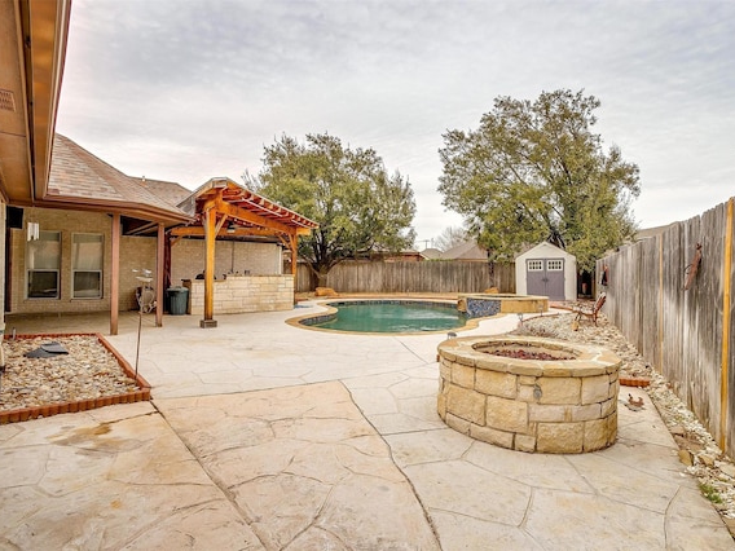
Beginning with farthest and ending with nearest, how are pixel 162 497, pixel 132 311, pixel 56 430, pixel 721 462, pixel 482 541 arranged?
pixel 132 311 > pixel 56 430 > pixel 721 462 > pixel 162 497 > pixel 482 541

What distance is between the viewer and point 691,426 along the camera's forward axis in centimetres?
309

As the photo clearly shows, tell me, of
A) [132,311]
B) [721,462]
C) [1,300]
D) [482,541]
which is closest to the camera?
[482,541]

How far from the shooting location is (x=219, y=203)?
8.47m

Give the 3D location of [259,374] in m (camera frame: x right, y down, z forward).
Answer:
(-1.25, 1.15, 4.60)

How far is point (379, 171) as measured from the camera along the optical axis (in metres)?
19.9

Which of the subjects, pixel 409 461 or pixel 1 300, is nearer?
pixel 409 461

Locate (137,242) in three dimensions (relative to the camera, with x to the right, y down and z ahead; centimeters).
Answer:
(-633, -92, 1100)

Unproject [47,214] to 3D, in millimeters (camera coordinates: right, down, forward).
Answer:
(-7468, -1441, 9371)

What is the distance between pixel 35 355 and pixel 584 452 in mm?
6337

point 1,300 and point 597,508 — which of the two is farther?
point 1,300

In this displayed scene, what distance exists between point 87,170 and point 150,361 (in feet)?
14.7

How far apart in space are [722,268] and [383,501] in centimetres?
281

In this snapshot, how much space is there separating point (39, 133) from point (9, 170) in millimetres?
1932

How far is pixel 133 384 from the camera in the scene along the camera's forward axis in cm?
409

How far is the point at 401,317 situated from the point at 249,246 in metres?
5.96

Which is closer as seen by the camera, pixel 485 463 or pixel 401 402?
pixel 485 463

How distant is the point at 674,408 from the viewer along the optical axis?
3.51 meters

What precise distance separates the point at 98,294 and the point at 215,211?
14.4ft

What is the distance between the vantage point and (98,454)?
259 centimetres

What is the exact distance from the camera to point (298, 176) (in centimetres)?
1960

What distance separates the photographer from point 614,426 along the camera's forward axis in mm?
2812

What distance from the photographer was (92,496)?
2093 mm
